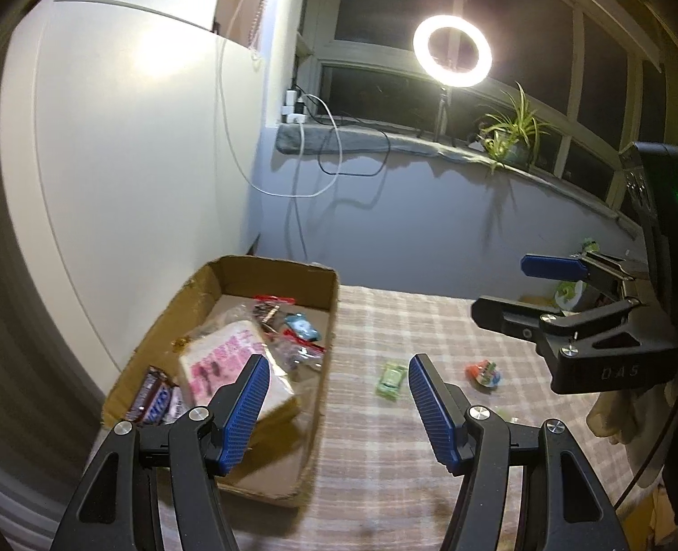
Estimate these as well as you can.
the white cabinet panel @ (x=119, y=167) camera distance = 8 inches
deeper of the plant @ (x=510, y=132) and the spot at pixel (x=169, y=312) = the plant @ (x=510, y=132)
larger camera distance the round red-and-blue snack @ (x=484, y=374) or the spot at pixel (x=265, y=282) = the spot at pixel (x=265, y=282)
the spot at pixel (x=322, y=159) z distance from camera = 27 inches
Euclidean distance the round red-and-blue snack @ (x=484, y=374) to the white cabinet panel @ (x=119, y=167) = 18 inches
more remote of the spot at pixel (x=162, y=406) and the green packet @ (x=391, y=379) = the green packet @ (x=391, y=379)
camera range to the spot at pixel (x=326, y=457) = 8 inches
